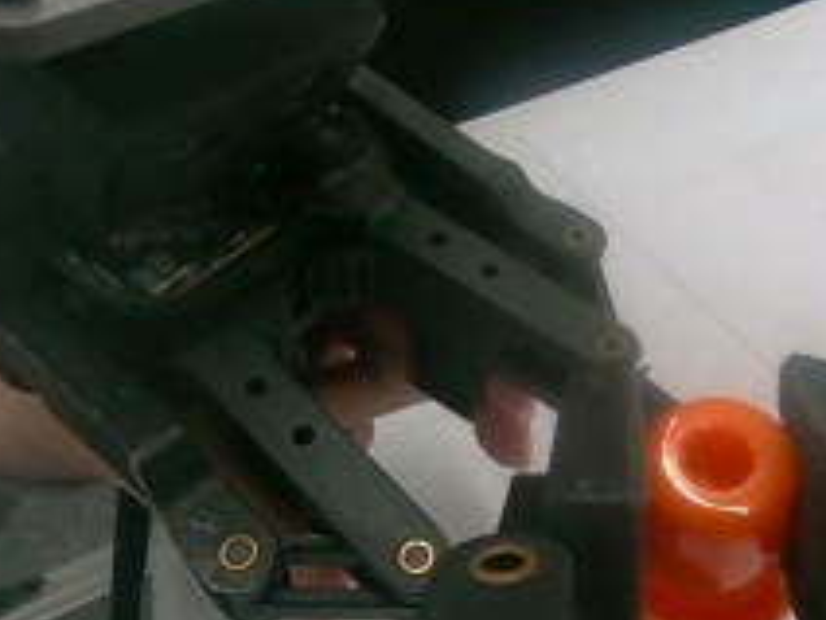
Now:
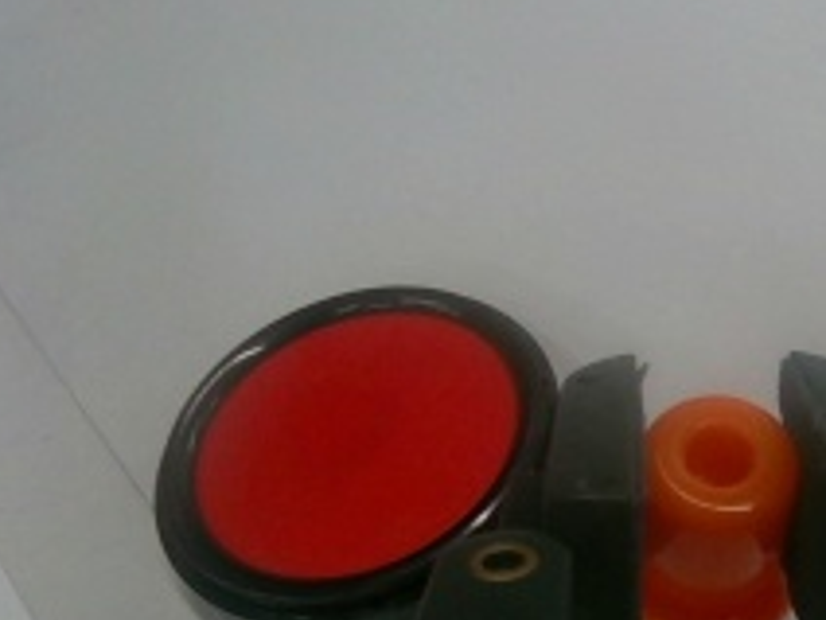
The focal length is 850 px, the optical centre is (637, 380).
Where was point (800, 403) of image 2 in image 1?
on the gripper
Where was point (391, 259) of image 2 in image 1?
out of view
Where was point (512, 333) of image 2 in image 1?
out of view
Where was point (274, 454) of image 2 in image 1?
out of view
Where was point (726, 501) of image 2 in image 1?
moved
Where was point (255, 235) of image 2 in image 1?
out of view
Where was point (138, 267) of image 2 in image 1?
out of view
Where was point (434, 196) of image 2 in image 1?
out of view
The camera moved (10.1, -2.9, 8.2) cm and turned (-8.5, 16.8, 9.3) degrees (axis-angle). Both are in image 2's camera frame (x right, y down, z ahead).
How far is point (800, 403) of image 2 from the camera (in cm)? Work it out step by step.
Same point in image 1: it moves with the camera, so can't triangulate
Depth: about 9.4 cm
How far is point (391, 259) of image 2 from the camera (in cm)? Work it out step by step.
Same point in image 1: out of view, so can't triangulate
Depth: about 19.0 cm
